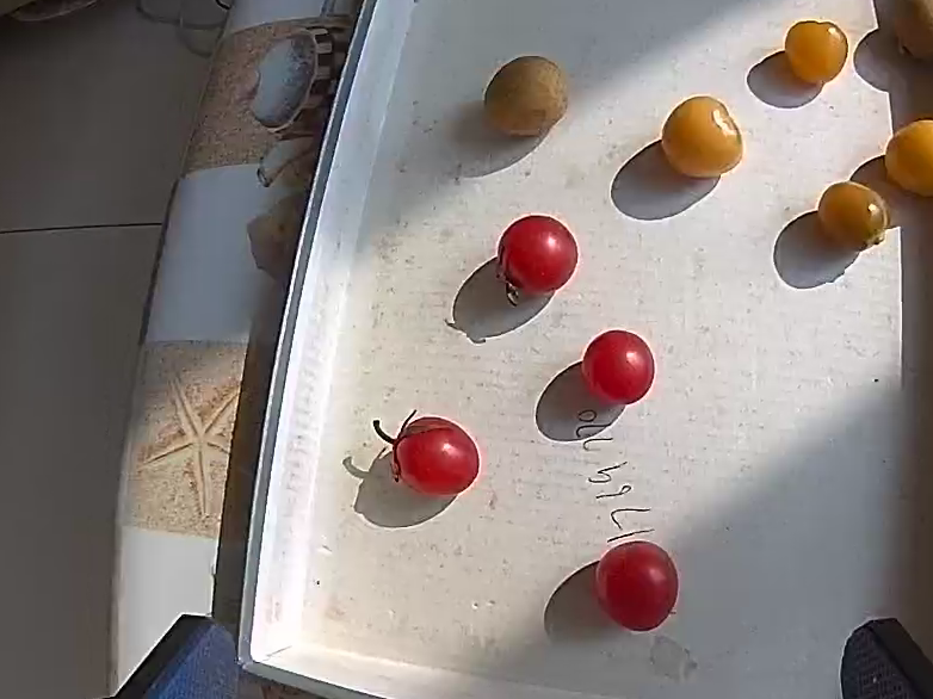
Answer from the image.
Judging by the image, how wide do you think the red tomato @ column 632, row 577 is? Measure in meters.
Answer:
0.022
Find the depth of the tan round fruit @ column 526, row 99. Measure in meters.
Answer:
0.210
I want to know how far the white tray is from the camera. Measure in meters.
Answer:
0.203
